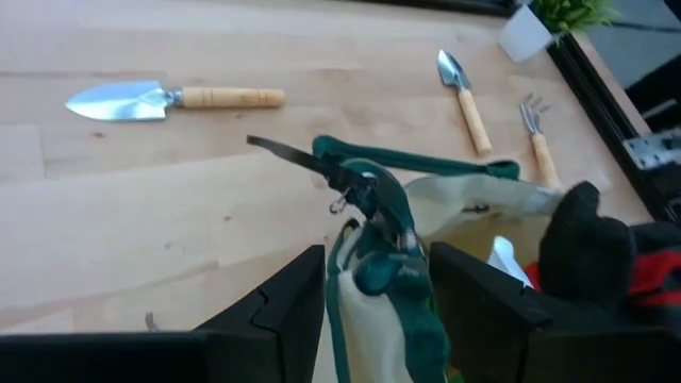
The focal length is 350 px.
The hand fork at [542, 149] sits 46.9 centimeters from the camera.
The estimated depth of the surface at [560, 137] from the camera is 52.2 centimeters.
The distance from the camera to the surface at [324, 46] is 40.0 centimeters.
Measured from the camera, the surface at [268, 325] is 6.0 centimeters away.
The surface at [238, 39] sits 35.4 centimeters from the camera.
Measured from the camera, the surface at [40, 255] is 22.2 centimeters away.
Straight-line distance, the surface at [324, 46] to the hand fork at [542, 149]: 32.2 centimeters.
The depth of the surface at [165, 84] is 30.3 centimeters.
